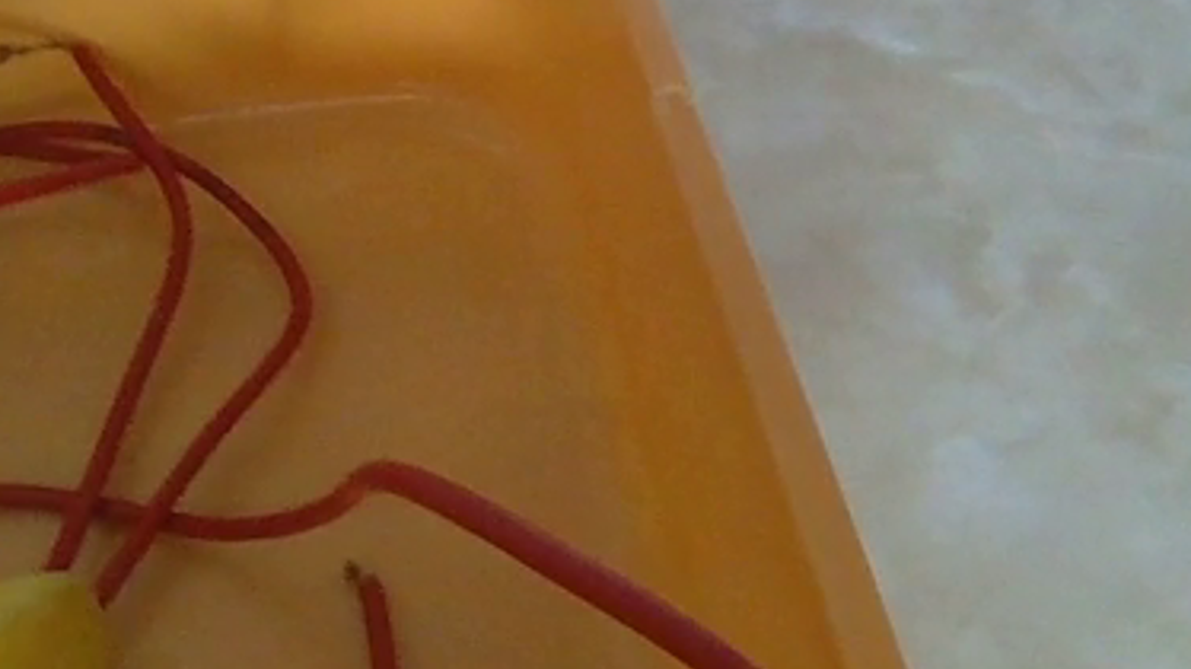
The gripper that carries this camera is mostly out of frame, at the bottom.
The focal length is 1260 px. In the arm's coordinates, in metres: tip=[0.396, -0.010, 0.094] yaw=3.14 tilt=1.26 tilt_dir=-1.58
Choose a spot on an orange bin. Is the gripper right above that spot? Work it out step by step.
Orange bin: at (660, 154)
Where the gripper would land: below the picture
Offset right in the picture ≈ -0.007 m
Offset up in the picture ≈ 0.075 m
Picture right, in the arm's axes = (cos(yaw), sin(yaw)) = (cos(3.14), sin(3.14)) = (-1.000, 0.002)
Picture up, in the arm's axes = (-sin(yaw), cos(yaw)) = (-0.002, -1.000)
Move = offset right × picture right + offset up × picture up = -0.007 × (-1.000, 0.002) + 0.075 × (-0.002, -1.000) = (0.007, -0.075) m
New position = tip + move = (0.396, -0.010) + (0.007, -0.075) = (0.403, -0.085) m
Length of the move = √(0.007² + (-0.075)²) = 0.075 m
Lined up (within 0.02 m)? 0.075 ≥ 0.02, so no
